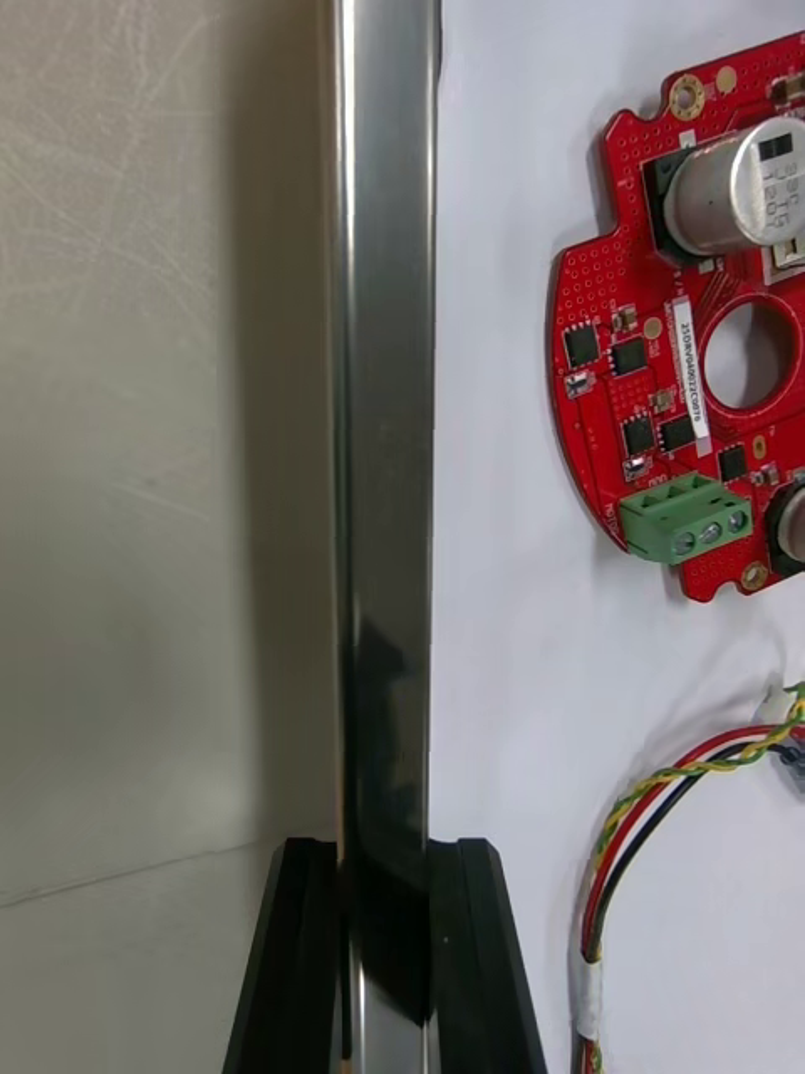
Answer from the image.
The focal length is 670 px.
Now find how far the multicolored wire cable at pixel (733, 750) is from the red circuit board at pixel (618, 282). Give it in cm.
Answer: 11.3 centimeters
